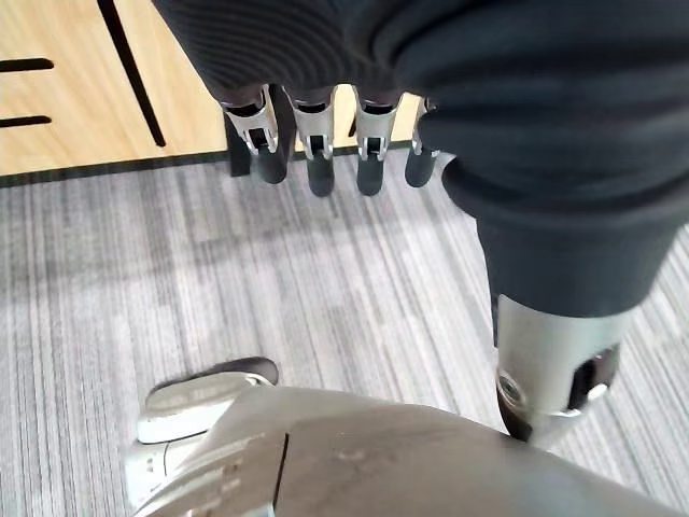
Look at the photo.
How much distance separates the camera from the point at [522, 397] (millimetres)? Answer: Approximately 87 mm
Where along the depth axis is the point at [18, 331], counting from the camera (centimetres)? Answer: Approximately 53.4 cm
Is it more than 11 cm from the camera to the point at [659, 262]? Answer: No
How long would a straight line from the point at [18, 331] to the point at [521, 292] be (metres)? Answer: Approximately 0.759 m
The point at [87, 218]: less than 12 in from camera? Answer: No
